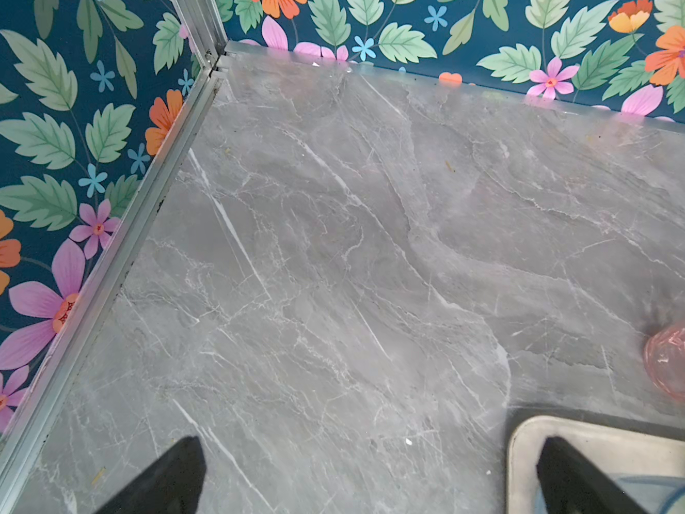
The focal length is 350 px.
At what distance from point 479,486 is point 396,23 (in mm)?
487

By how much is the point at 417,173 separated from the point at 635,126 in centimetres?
29.9

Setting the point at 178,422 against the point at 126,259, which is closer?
the point at 178,422

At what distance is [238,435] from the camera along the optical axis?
1.002ft

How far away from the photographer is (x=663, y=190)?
1.235 feet

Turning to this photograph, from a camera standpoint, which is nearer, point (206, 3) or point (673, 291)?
point (673, 291)

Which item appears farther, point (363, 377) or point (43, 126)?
point (43, 126)

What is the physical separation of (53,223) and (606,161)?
0.616m

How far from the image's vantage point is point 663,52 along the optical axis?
0.377 metres

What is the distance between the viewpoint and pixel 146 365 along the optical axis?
33.3cm

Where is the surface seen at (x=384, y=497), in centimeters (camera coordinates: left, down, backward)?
(-3.6, 18.3, -27.9)

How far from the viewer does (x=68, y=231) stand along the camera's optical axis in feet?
1.295

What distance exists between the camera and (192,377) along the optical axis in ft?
1.071

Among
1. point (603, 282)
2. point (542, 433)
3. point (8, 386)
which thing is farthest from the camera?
point (8, 386)

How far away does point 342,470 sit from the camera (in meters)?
0.289

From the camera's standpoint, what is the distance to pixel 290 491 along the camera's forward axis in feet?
0.939

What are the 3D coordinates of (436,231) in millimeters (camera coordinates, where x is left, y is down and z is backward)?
(-103, -25, -371)

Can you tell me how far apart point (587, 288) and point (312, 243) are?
0.291 metres

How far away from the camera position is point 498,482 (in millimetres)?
277

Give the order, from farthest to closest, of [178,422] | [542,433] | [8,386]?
1. [8,386]
2. [178,422]
3. [542,433]

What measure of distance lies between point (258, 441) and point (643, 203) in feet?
1.551

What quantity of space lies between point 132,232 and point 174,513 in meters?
0.384

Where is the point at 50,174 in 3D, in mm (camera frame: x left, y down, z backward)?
(280, -75, -365)
